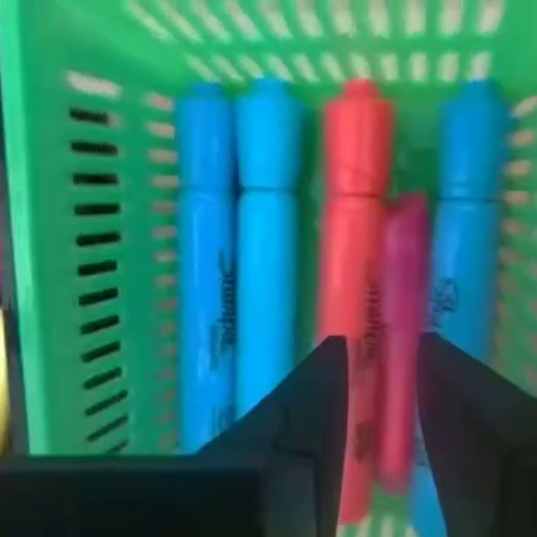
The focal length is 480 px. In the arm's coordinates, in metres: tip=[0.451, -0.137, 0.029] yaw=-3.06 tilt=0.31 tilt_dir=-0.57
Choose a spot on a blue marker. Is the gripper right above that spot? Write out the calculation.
Blue marker: pixel (203, 109)
Spot straight below the gripper: (396, 326)
Error right in the picture ≈ -0.052 m
Error up in the picture ≈ 0.057 m
Picture right, in the arm's axes = (cos(yaw), sin(yaw)) = (cos(-3.06), sin(-3.06)) = (-0.997, -0.082)
Picture up, in the arm's axes = (-sin(yaw), cos(yaw)) = (0.082, -0.997)
Move = error right × picture right + error up × picture up = -0.052 × (-0.997, -0.082) + 0.057 × (0.082, -0.997) = (0.057, -0.053) m
New position = tip + move = (0.451, -0.137) + (0.057, -0.053) = (0.508, -0.190) m
Distance to move = √(0.057² + (-0.053)²) = 0.078 m
Lined up (within 0.02 m)? 0.078 ≥ 0.02, so no
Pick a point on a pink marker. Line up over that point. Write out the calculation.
Pink marker: pixel (406, 228)
Spot straight below the gripper: (396, 326)
Error right in the picture ≈ 0.002 m
Error up in the picture ≈ 0.026 m
Picture right, in the arm's axes = (cos(yaw), sin(yaw)) = (cos(-3.06), sin(-3.06)) = (-0.997, -0.082)
Picture up, in the arm's axes = (-sin(yaw), cos(yaw)) = (0.082, -0.997)
Move = error right × picture right + error up × picture up = 0.002 × (-0.997, -0.082) + 0.026 × (0.082, -0.997) = (0.000, -0.026) m
New position = tip + move = (0.451, -0.137) + (0.000, -0.026) = (0.451, -0.163) m
Distance to move = √(0.000² + (-0.026)²) = 0.026 m
Lined up before the move (within 0.02 m)? 0.026 ≥ 0.02, so no
